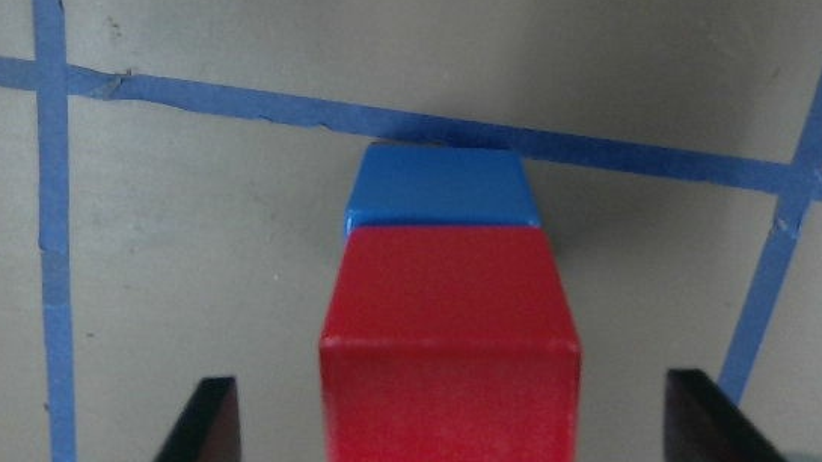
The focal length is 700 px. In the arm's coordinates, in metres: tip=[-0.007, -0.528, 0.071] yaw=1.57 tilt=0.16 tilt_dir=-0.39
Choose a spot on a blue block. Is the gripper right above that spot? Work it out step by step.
Blue block: pixel (407, 184)
Going straight down, the gripper lands at: (446, 388)
Offset right in the picture ≈ -0.010 m
Offset up in the picture ≈ 0.035 m
Picture right, in the arm's axes = (cos(yaw), sin(yaw)) = (cos(1.57), sin(1.57)) = (0.001, 1.000)
Picture up, in the arm's axes = (-sin(yaw), cos(yaw)) = (-1.000, 0.001)
Move = offset right × picture right + offset up × picture up = -0.010 × (0.001, 1.000) + 0.035 × (-1.000, 0.001) = (-0.035, -0.010) m
Goal = tip + move = (-0.007, -0.528) + (-0.035, -0.010) = (-0.042, -0.538) m
Length of the move = √((-0.035)² + (-0.010)²) = 0.036 m
Lined up (within 0.02 m)? 0.036 ≥ 0.02, so no
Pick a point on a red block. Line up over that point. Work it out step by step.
Red block: pixel (450, 346)
Going straight down, the gripper lands at: (446, 388)
Offset right in the picture ≈ 0.000 m
Offset up in the picture ≈ 0.025 m
Picture right, in the arm's axes = (cos(yaw), sin(yaw)) = (cos(1.57), sin(1.57)) = (0.001, 1.000)
Picture up, in the arm's axes = (-sin(yaw), cos(yaw)) = (-1.000, 0.001)
Move = offset right × picture right + offset up × picture up = 0.000 × (0.001, 1.000) + 0.025 × (-1.000, 0.001) = (-0.025, 0.000) m
Goal = tip + move = (-0.007, -0.528) + (-0.025, 0.000) = (-0.032, -0.528) m
Length of the move = √((-0.025)² + 0.000²) = 0.025 m
Lined up already (within 0.02 m)? 0.025 ≥ 0.02, so no
